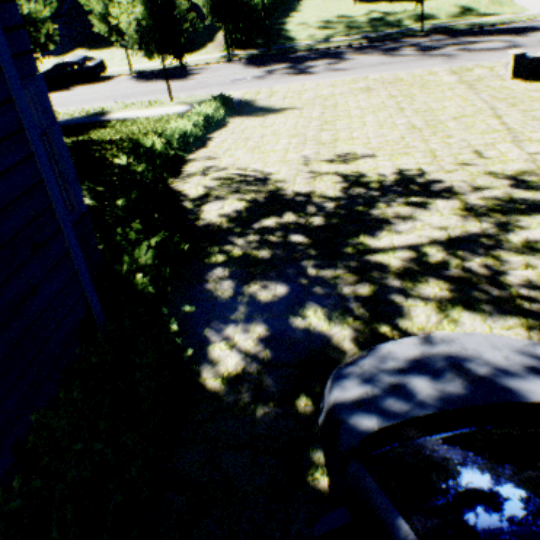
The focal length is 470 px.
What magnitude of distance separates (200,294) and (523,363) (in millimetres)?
3883

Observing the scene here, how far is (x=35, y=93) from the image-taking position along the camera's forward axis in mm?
4398

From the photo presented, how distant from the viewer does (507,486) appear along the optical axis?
236 centimetres

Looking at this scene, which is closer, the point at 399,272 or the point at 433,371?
the point at 433,371

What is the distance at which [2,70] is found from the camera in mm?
3235

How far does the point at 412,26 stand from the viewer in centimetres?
2953

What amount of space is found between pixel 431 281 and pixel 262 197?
3.64 meters

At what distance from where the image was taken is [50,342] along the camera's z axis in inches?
154

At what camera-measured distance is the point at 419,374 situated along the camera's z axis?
3.38m

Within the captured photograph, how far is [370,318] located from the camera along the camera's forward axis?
5.45 meters

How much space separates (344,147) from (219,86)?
1369 cm

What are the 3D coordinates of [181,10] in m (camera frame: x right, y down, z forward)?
(-3.75, -10.96, 18.10)

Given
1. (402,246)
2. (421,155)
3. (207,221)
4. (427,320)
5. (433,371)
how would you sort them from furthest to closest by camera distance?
(421,155)
(207,221)
(402,246)
(427,320)
(433,371)

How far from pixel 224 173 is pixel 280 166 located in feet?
3.94

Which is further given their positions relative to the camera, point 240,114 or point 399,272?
point 240,114

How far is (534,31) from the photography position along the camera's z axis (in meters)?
22.7

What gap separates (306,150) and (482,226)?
198 inches

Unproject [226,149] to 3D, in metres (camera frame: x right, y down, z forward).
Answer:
(-1.16, -3.21, 11.84)

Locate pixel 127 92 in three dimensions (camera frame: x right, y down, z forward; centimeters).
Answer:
(-787, -983, 2410)

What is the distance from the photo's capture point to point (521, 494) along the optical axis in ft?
7.56

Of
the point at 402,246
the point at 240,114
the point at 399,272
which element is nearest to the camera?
the point at 399,272

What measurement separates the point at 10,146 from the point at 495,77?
17625 millimetres
